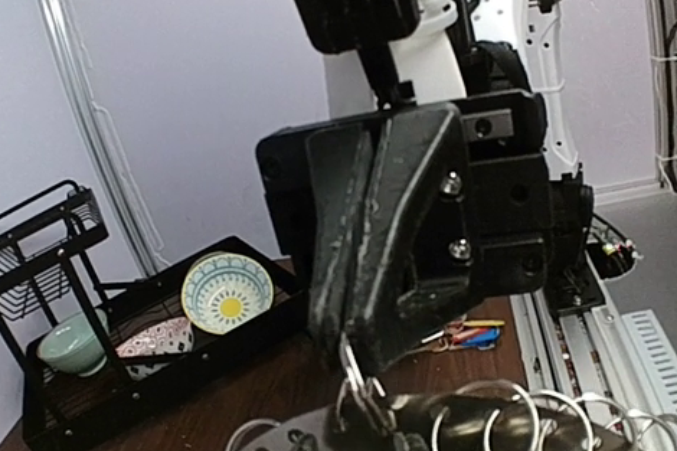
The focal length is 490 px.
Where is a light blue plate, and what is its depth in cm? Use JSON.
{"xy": [228, 290], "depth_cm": 65.5}
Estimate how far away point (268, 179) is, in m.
0.17
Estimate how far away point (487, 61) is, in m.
0.25
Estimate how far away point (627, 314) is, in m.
0.49
